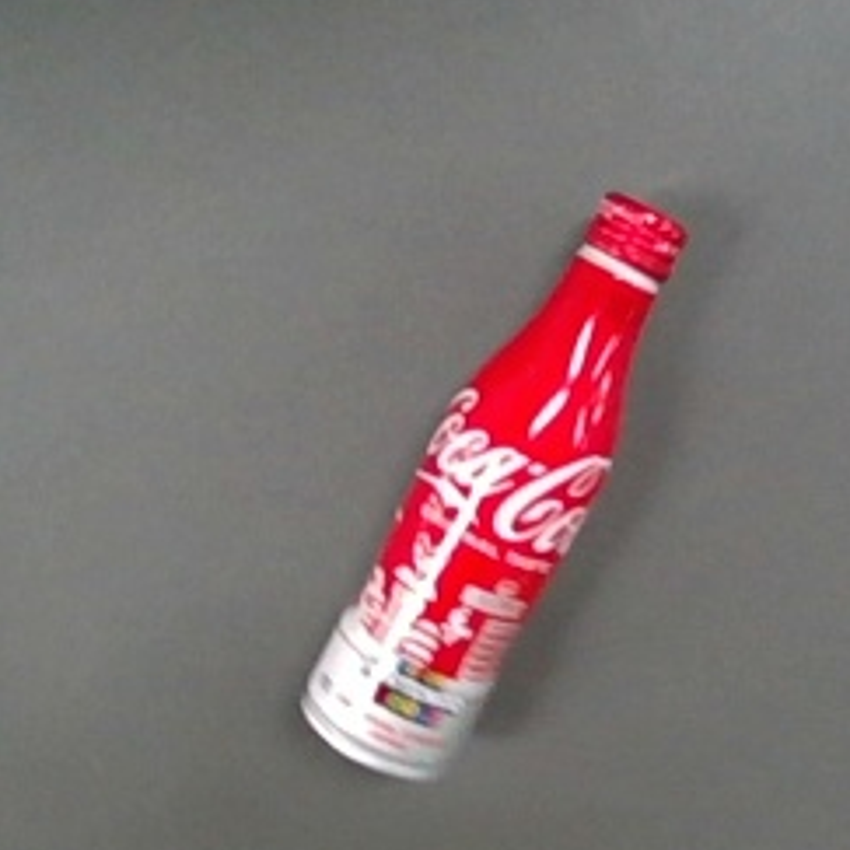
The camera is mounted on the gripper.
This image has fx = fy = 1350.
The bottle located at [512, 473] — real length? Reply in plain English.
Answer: Lengthwise, the bottle located at [512, 473] comes in at around 18.9 cm.
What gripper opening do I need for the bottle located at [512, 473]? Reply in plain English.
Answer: The span of the bottle located at [512, 473] from edge to edge is 5.1 cm.
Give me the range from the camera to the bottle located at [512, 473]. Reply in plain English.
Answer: The distance between the lens and the bottle located at [512, 473] is 38.9 cm.
